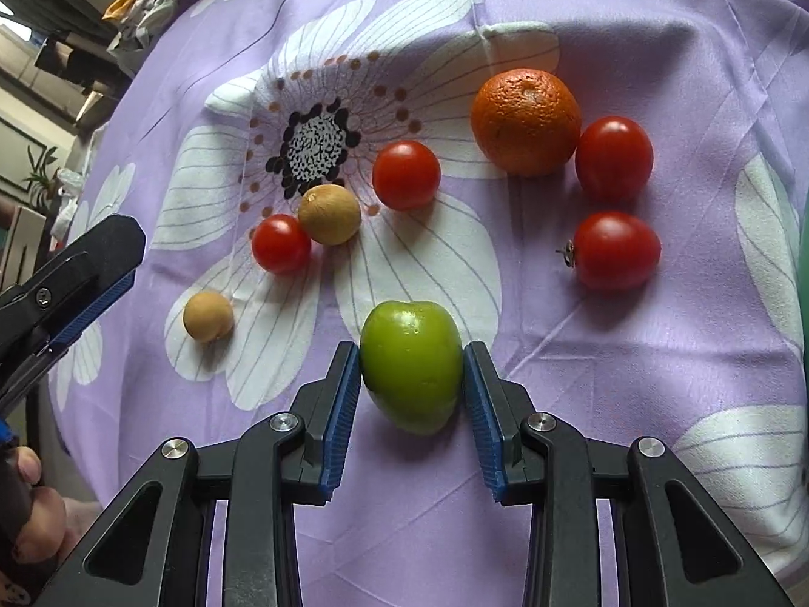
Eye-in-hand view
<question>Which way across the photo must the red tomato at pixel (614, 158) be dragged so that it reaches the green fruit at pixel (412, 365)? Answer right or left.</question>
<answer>left</answer>
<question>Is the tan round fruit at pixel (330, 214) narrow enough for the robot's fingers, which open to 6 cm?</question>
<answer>Yes</answer>
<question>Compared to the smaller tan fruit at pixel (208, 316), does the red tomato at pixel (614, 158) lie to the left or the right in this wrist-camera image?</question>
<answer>right</answer>
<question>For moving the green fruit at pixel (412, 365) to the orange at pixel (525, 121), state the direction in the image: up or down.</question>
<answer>up</answer>
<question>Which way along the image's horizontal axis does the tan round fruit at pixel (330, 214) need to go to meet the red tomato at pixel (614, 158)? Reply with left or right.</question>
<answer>right</answer>
